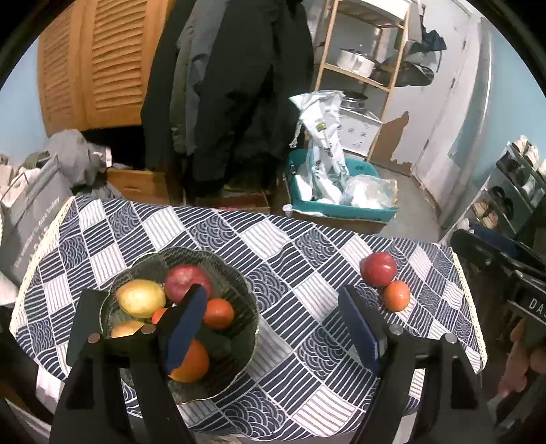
Has the spot at x=361, y=208 got more than 1 meter of space between it and the camera? Write 1 for yes and 0 for no.

0

Tell me the distance from the viewpoint to the spot at x=280, y=51. Give it in meters.

about 0.40 meters

the depth at the spot at x=201, y=274, in meters?

about 0.29 meters

